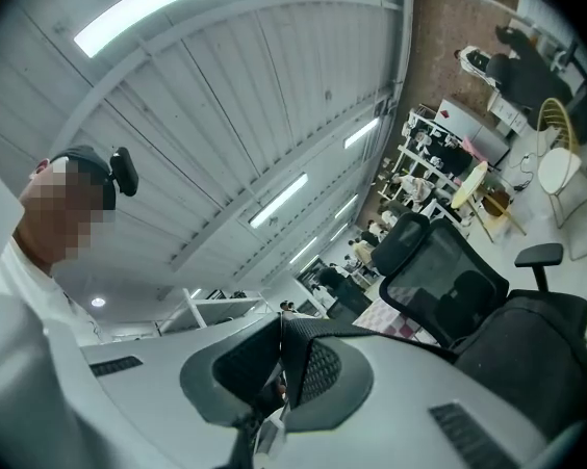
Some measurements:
Query: Is point column 204, row 142 in front of point column 337, row 191, as seen from the camera?
Result: Yes.
Query: Say the depth of point column 301, row 260. Answer in a sentence.
Result: In this image, the depth of point column 301, row 260 is roughly 4.83 meters.
Query: Which one is less deep in the scene, point column 171, row 141 or point column 386, row 124? Answer in a sentence.
Result: From the camera's viewpoint, the closer of point column 171, row 141 and point column 386, row 124 is point column 171, row 141.
